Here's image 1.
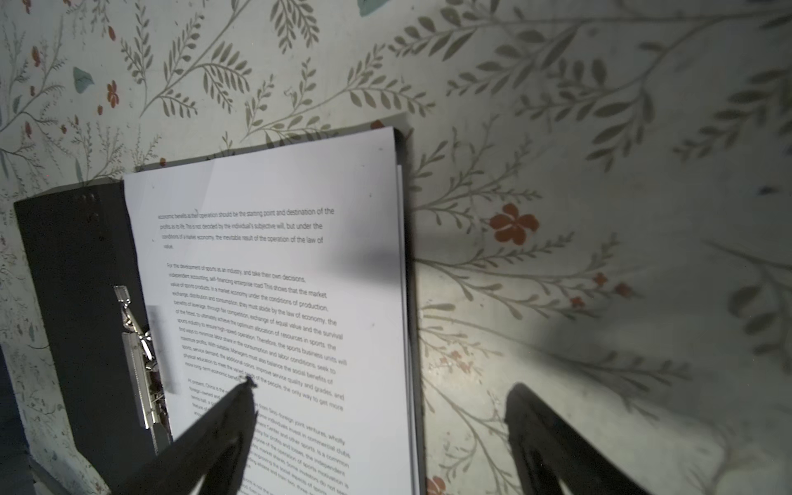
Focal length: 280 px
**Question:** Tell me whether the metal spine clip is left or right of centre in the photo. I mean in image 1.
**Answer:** left

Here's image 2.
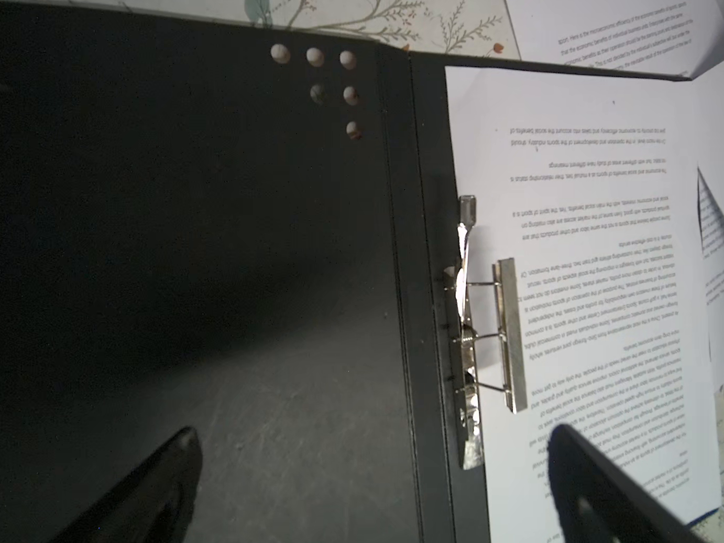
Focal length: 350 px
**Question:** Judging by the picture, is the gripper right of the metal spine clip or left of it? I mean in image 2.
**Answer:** left

